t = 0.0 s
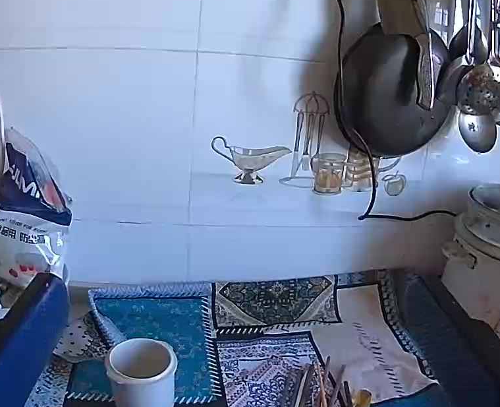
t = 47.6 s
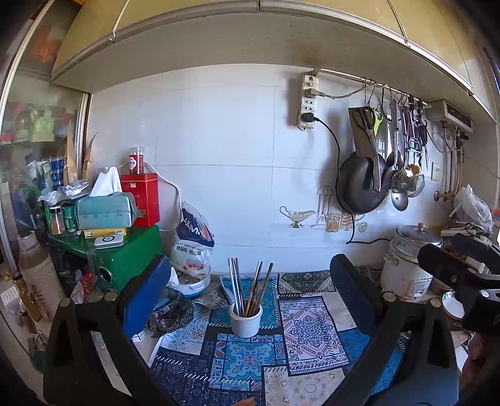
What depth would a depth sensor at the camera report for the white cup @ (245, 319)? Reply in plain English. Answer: The distance between the lens and the white cup @ (245, 319) is 16.8 in.
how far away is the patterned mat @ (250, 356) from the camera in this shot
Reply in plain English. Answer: Measured from the camera, the patterned mat @ (250, 356) is 15.0 in away.
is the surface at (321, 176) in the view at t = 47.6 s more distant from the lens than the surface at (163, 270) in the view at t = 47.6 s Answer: yep
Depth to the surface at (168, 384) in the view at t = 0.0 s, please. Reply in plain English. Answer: The camera sees the surface at (168, 384) in the view at t = 0.0 s at a depth of 18.6 in.
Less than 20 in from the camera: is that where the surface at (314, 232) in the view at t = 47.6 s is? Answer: nope
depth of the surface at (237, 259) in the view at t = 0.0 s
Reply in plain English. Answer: The surface at (237, 259) in the view at t = 0.0 s lies at roughly 28.9 in from the camera.
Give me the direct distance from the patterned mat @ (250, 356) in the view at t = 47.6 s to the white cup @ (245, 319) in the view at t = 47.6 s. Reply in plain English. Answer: The actual distance between the patterned mat @ (250, 356) in the view at t = 47.6 s and the white cup @ (245, 319) in the view at t = 47.6 s is close to 4.4 in.
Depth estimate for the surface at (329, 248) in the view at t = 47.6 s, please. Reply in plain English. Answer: The surface at (329, 248) in the view at t = 47.6 s is at a depth of 27.2 in.
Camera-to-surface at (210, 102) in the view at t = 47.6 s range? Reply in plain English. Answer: The estimated depth of the surface at (210, 102) in the view at t = 47.6 s from the camera is 23.7 in.
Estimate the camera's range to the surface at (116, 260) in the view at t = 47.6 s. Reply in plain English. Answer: In camera coordinates, the surface at (116, 260) in the view at t = 47.6 s has a depth of 15.7 in.
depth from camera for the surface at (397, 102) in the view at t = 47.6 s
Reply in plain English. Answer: The surface at (397, 102) in the view at t = 47.6 s sits 19.8 in from the camera.
